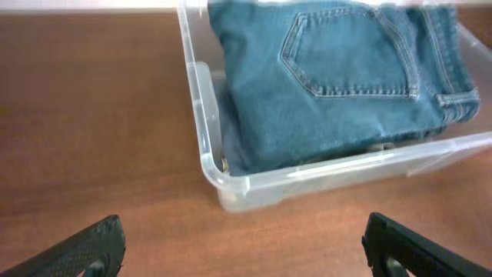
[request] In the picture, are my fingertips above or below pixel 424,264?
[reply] above
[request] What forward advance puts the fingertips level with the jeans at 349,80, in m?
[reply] 0.221
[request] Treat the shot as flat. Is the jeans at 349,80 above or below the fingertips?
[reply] above
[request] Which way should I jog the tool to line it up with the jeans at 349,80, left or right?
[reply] right
